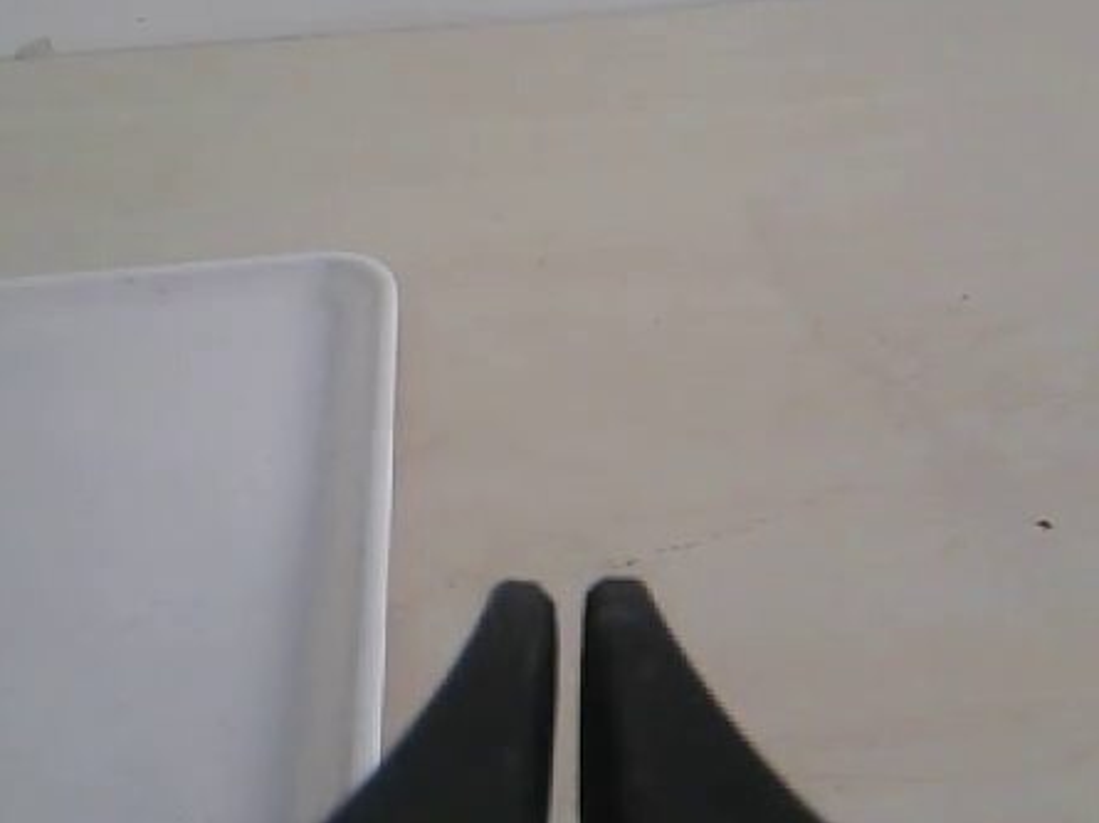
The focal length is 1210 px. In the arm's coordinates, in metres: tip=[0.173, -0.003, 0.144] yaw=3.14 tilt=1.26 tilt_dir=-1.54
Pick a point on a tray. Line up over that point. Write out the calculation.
Tray: at (67, 540)
Spot straight below the gripper: below the image
Gap right in the image ≈ -0.159 m
Gap up in the image ≈ 0.170 m
Image right, in the arm's axes = (cos(yaw), sin(yaw)) = (cos(3.14), sin(3.14)) = (-1.000, 0.002)
Image up, in the arm's axes = (-sin(yaw), cos(yaw)) = (-0.002, -1.000)
Move = gap right * image right + gap up * image up = -0.159 * (-1.000, 0.002) + 0.170 * (-0.002, -1.000) = (0.159, -0.170) m
Target = tip + move = (0.173, -0.003) + (0.159, -0.170) = (0.332, -0.173) m
Length of the move = sqrt(0.159^2 + (-0.170)^2) = 0.233 m
Lined up to begin with (within 0.02 m)? 0.233 >= 0.02, so no
